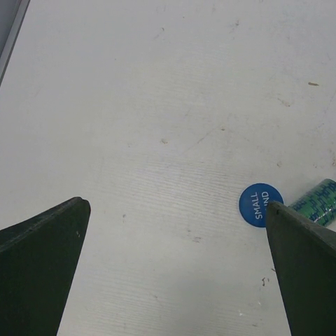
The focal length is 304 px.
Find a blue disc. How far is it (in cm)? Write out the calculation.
Location: (257, 203)
Endpoints: (245, 220), (271, 185)
Apparent size = sqrt((271 - 245)^2 + (220 - 185)^2) = 44 px
True size: about 4.9 cm
Depth = focal length * true size / apparent size = 304 * 4.9 / 44 = 33.9 cm
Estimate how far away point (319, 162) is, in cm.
34.4
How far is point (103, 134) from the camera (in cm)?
36.8
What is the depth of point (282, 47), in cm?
37.9
